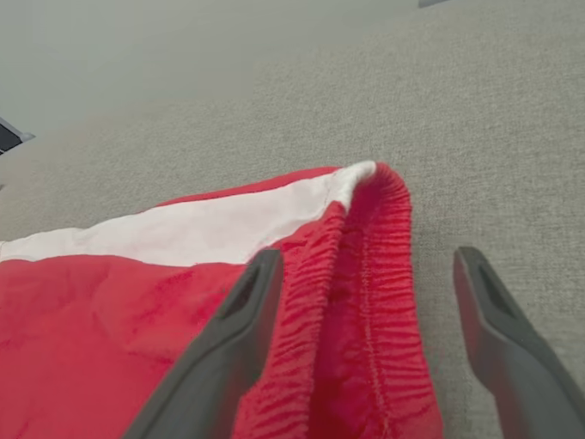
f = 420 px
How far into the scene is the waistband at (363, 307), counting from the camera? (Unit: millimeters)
133 mm or so.
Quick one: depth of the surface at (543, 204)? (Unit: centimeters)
The surface at (543, 204) sits about 15.2 cm away.
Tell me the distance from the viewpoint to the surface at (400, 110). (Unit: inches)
Around 9.1 in.
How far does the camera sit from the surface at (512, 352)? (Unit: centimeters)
Roughly 6.9 cm from the viewpoint.
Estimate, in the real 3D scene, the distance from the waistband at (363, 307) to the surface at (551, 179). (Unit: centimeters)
My estimate is 9.5 cm.
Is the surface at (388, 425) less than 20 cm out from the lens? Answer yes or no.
Yes.
